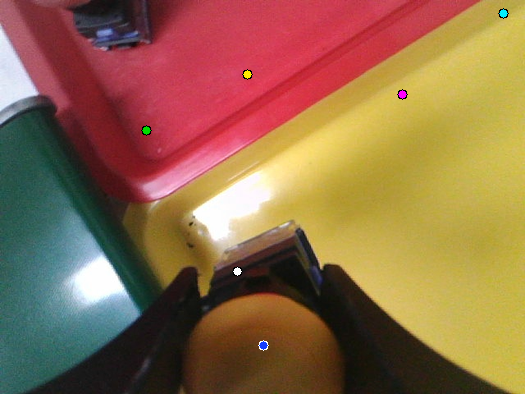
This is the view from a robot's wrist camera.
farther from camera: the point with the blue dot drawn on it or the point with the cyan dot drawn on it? point with the cyan dot drawn on it
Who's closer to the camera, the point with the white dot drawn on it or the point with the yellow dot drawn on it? point with the white dot drawn on it
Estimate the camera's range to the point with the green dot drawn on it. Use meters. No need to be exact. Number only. 0.25
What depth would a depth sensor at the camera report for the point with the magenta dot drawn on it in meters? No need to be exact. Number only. 0.24
